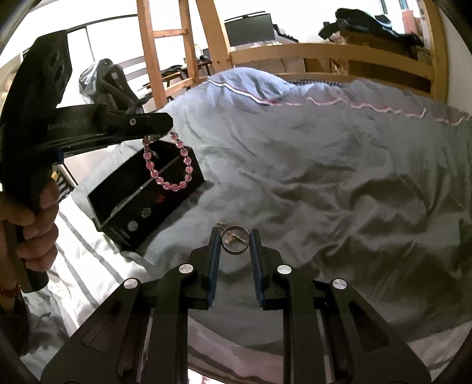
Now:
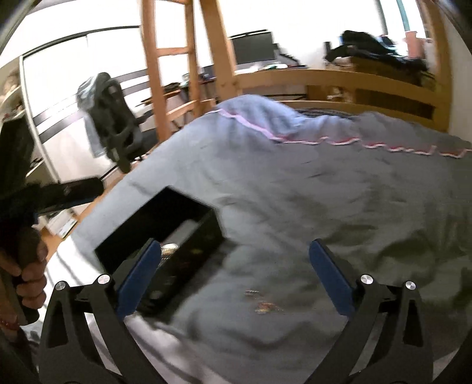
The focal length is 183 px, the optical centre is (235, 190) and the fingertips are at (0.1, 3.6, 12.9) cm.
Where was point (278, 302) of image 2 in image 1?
[244, 233]
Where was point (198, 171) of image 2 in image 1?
[185, 129]
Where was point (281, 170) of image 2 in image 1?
[263, 125]
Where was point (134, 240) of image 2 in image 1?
[125, 190]
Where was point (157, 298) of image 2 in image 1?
[133, 230]
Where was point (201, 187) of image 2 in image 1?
[186, 141]
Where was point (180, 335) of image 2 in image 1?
[148, 264]
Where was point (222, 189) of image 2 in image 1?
[205, 141]
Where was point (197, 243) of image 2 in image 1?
[172, 178]
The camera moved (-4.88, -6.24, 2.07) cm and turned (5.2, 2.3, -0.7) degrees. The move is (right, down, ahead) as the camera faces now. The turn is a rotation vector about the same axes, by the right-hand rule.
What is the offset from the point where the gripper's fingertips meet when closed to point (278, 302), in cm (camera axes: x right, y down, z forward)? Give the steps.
In image 1: (244, 233)
Lens distortion: too large to triangulate
Estimated depth ~ 18.1 cm
Right of the camera ~ 5.0 cm
Down from the camera ~ 13.0 cm
From the fingertips = (right, down, depth) - fingertips = (5.0, 13.0, 18.1) - (0.1, 3.6, 12.9) = (4.9, 9.4, 5.2) cm
If I closed now, would that point be between the fingertips? no
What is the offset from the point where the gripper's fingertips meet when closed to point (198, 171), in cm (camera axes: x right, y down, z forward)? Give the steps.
In image 1: (185, 129)
Lens distortion: too large to triangulate
Estimated depth ~ 37.1 cm
Right of the camera ~ -7.7 cm
Down from the camera ~ -4.0 cm
From the fingertips = (right, down, depth) - fingertips = (-7.7, -4.0, 37.1) - (0.1, 3.6, 12.9) = (-7.8, -7.6, 24.2) cm
If I closed now, would that point be between the fingertips? no
